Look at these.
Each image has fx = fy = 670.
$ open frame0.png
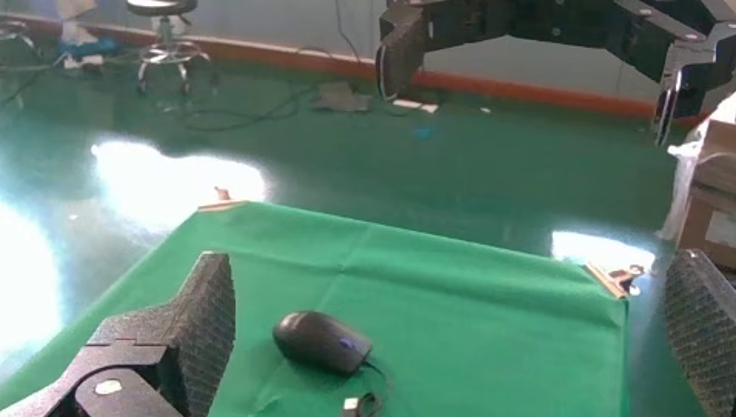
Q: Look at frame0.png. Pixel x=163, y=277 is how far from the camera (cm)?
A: 78.6 centimetres
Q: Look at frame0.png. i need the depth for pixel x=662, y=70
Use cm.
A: 28.7 centimetres
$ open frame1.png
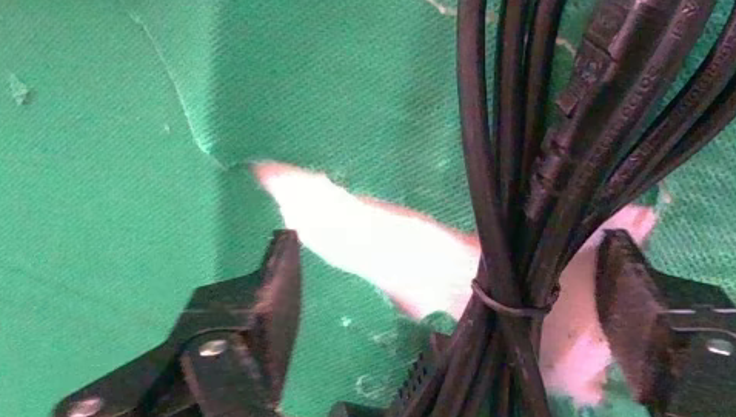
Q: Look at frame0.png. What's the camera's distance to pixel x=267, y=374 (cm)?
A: 64.5 centimetres
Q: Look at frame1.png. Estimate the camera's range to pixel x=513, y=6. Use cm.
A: 11.8 centimetres
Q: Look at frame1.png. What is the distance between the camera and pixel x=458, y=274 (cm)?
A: 14.8 centimetres
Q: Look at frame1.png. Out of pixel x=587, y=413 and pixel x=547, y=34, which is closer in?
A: pixel x=547, y=34
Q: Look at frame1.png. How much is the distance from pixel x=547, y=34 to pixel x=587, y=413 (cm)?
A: 8.5 centimetres
